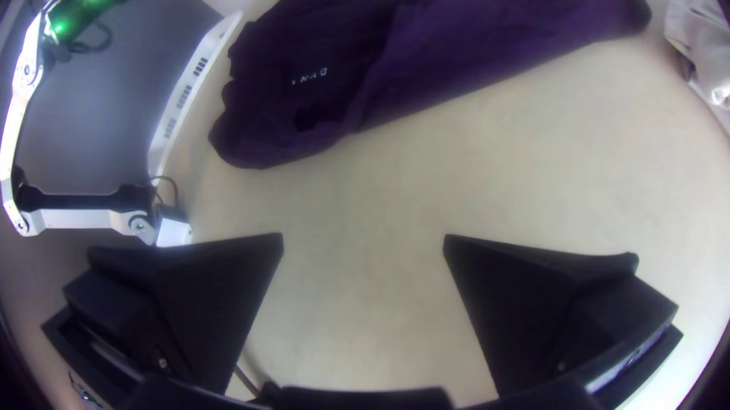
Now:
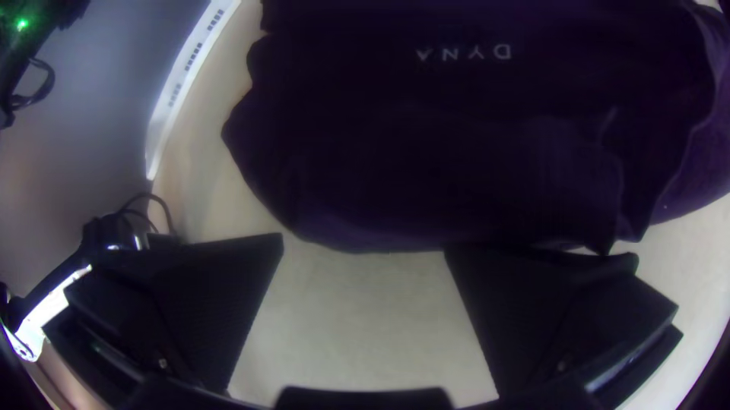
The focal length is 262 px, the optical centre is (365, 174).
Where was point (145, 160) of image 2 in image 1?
[149, 174]
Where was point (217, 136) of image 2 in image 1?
[206, 140]
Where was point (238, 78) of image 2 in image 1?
[217, 108]
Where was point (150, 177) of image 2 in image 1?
[155, 183]
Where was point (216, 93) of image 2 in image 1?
[204, 117]
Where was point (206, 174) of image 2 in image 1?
[198, 164]
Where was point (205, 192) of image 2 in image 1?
[198, 174]
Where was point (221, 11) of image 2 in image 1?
[204, 58]
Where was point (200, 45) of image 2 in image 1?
[188, 87]
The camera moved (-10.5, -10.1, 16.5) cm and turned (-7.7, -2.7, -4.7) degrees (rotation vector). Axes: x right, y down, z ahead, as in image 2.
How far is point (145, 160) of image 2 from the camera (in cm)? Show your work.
Match in image 1: (149, 174)
Lens distortion: too large to triangulate
Estimated depth ≈ 45.7 cm
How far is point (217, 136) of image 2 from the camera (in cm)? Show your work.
Match in image 1: (206, 140)
Lens distortion: too large to triangulate
Estimated depth ≈ 26.5 cm
